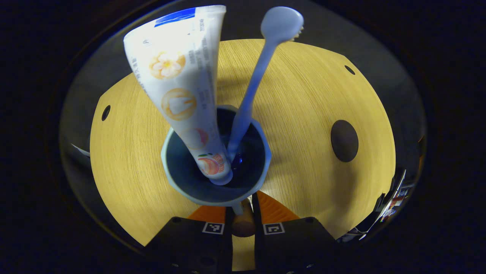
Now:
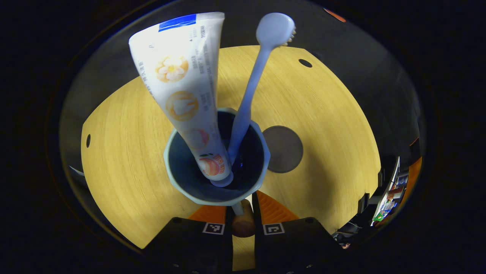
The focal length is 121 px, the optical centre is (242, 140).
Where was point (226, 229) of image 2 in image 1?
on the gripper
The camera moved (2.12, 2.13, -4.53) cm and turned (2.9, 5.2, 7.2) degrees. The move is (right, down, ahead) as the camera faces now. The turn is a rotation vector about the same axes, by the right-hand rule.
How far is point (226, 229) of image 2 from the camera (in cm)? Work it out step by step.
In image 1: it moves with the camera, so can't triangulate
Estimated depth ~ 6.0 cm
